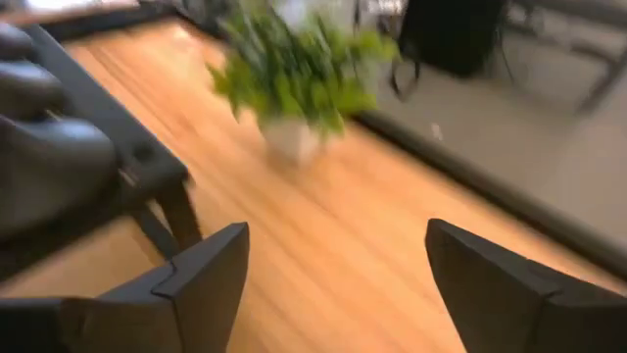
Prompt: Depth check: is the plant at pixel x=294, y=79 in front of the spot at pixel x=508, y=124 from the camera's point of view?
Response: Yes.

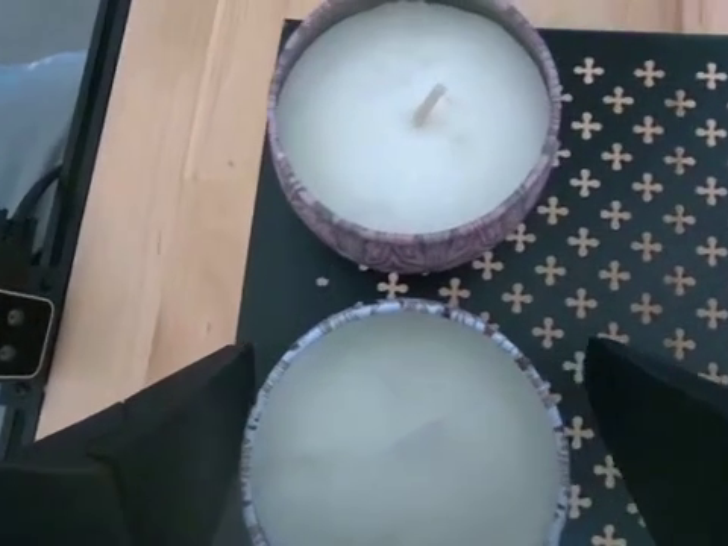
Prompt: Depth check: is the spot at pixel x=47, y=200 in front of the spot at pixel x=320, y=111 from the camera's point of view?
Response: No.

